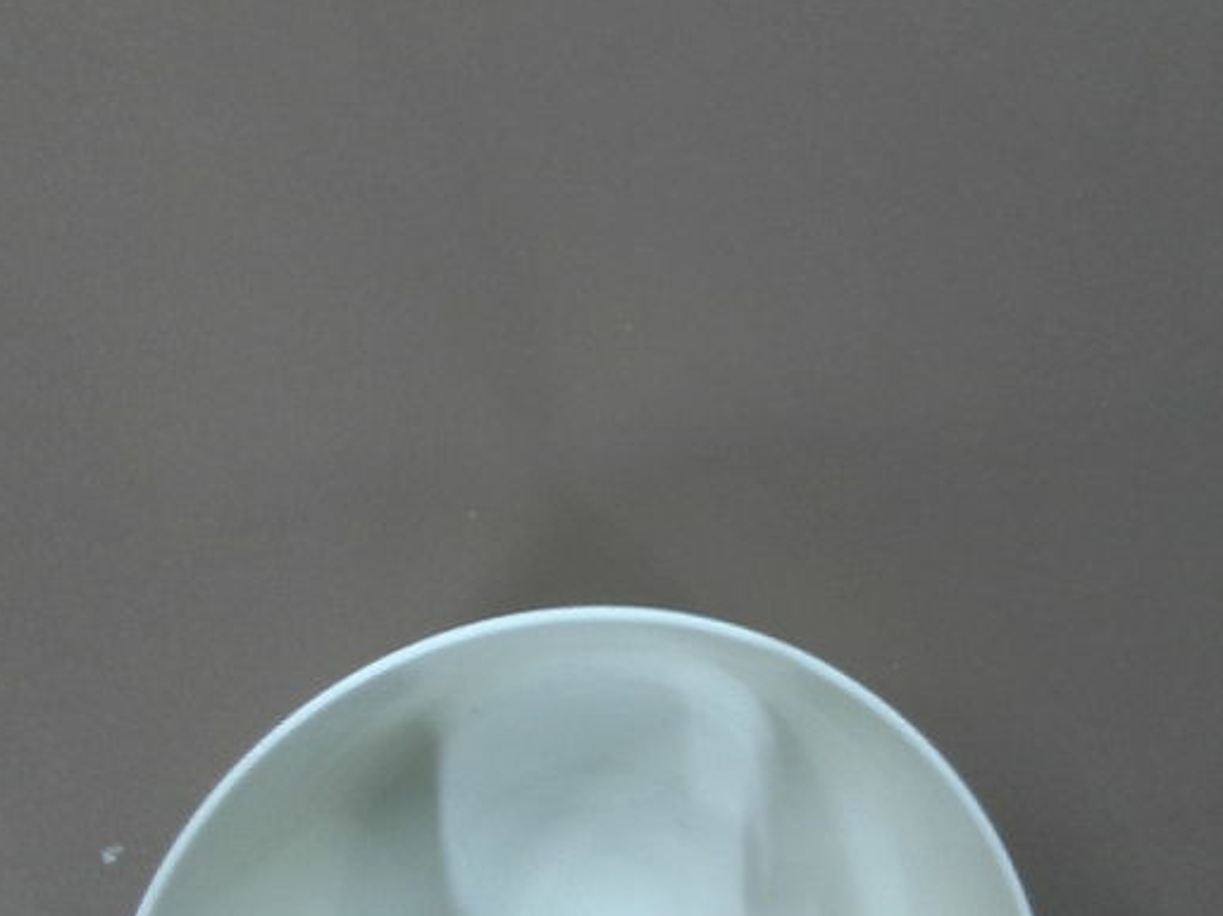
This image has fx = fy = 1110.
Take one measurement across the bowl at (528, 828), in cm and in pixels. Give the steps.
Actual span ≈ 11.2 cm
Edge pixels: (182, 831), (992, 831)
Apparent span = 992 − 182 = 810 px
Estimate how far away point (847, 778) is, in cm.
17.0
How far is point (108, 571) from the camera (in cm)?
17.7
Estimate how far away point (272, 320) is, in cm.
17.9
